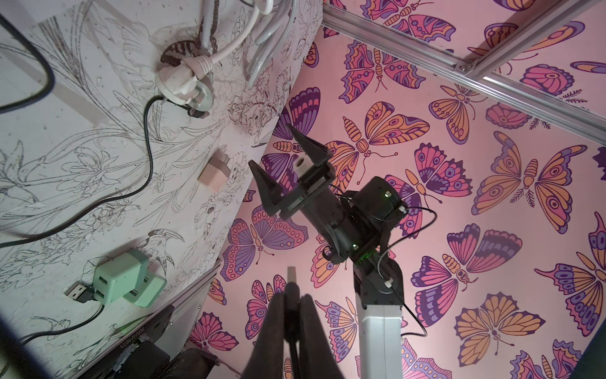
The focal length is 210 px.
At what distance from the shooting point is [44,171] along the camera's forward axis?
15.1 cm

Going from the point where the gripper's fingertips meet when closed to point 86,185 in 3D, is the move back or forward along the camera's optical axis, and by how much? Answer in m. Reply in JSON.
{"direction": "forward", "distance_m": 0.088}

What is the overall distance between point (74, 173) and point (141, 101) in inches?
3.04

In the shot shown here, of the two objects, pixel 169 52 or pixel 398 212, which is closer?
pixel 169 52

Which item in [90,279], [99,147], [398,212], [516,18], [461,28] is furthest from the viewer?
[461,28]

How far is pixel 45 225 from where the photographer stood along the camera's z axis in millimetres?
166

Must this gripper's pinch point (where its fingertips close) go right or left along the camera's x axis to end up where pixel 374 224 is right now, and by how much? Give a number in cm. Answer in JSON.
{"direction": "right", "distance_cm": 12.2}

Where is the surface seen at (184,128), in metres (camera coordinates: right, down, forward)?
(-0.134, -0.066, 0.263)

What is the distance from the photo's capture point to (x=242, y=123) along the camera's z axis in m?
0.395

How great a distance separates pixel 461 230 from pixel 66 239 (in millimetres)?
750

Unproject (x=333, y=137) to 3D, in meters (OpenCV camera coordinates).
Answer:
(0.115, -0.129, 0.605)

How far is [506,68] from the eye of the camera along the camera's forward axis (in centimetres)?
49.1

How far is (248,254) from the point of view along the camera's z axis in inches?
25.60

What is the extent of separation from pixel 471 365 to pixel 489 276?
22.8 cm

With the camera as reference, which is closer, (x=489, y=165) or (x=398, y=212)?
(x=398, y=212)

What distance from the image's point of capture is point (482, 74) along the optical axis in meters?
0.490

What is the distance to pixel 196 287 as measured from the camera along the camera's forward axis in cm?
55.5

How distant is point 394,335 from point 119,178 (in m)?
0.383

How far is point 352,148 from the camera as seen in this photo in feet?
1.961

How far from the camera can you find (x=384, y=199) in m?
0.315

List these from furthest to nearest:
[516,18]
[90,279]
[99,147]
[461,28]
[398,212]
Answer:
[461,28] → [516,18] → [398,212] → [90,279] → [99,147]

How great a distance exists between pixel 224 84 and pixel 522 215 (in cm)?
75.0

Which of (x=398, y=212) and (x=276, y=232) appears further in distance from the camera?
(x=276, y=232)

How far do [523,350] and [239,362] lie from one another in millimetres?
778

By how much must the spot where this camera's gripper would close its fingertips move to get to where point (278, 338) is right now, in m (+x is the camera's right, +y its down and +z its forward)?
(-0.005, -0.004, -0.027)

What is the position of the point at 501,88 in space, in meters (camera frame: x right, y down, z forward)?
(0.512, -0.222, 0.520)

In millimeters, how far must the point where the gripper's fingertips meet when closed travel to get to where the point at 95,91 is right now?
199
